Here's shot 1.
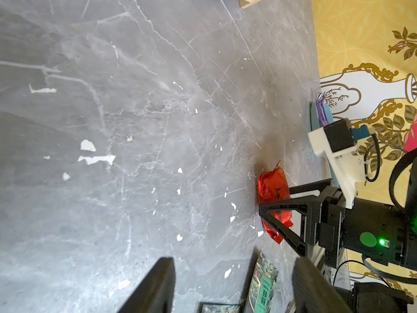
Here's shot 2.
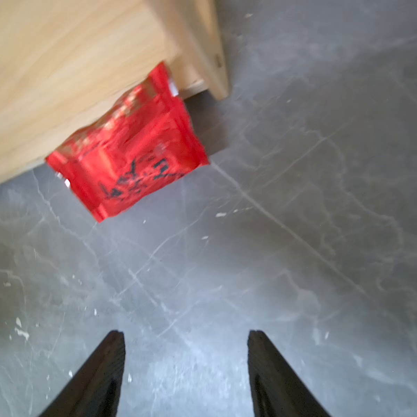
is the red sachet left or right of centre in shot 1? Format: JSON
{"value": "right"}

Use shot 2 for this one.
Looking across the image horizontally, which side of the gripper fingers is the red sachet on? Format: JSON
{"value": "left"}

